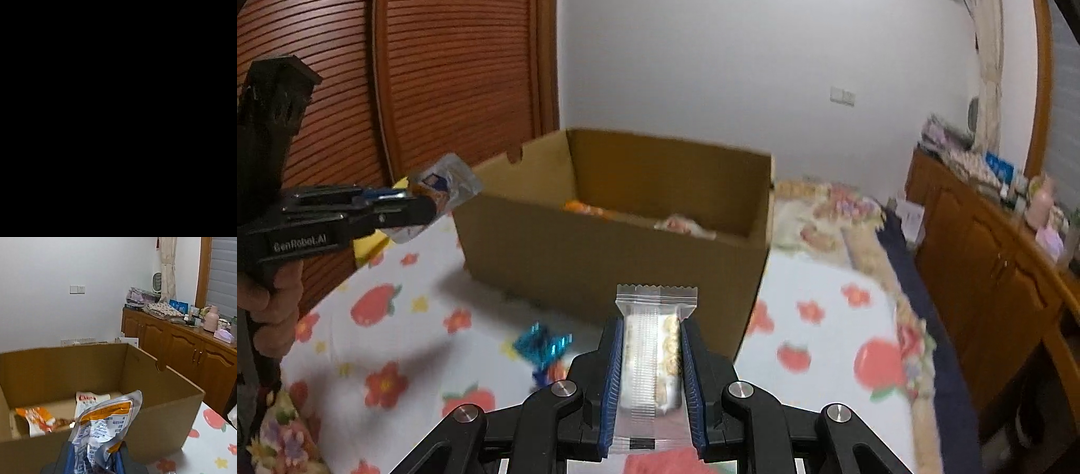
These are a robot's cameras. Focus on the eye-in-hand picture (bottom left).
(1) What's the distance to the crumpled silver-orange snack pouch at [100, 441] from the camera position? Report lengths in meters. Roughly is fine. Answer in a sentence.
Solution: Its depth is about 0.1 m.
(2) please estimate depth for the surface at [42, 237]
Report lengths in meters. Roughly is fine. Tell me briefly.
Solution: 1.6 m or so.
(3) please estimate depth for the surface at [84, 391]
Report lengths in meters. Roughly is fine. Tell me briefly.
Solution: 0.4 m from the camera.
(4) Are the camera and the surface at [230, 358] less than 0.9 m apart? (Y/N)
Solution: N
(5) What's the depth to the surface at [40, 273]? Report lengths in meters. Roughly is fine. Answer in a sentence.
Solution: It's roughly 1.8 m from the lens.
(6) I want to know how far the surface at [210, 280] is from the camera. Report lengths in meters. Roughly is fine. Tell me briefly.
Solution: About 1.8 m from the camera.
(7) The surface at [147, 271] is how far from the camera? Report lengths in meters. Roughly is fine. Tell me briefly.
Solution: 2.4 m, roughly.
